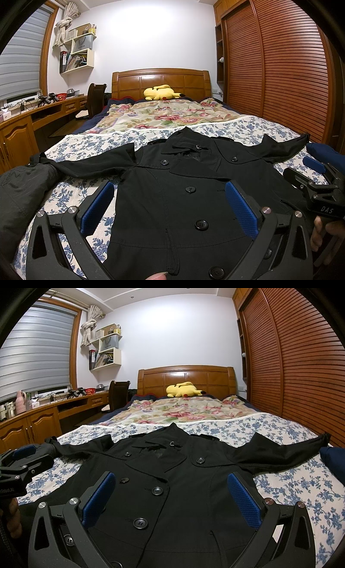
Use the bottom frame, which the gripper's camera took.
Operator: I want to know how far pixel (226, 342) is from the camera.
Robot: ~1.59 m
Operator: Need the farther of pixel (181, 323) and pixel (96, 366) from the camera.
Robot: pixel (96, 366)
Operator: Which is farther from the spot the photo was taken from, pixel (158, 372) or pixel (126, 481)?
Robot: pixel (158, 372)
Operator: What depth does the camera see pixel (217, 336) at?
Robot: ~1.58 m
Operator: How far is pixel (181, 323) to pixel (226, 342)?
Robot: ~0.74 m
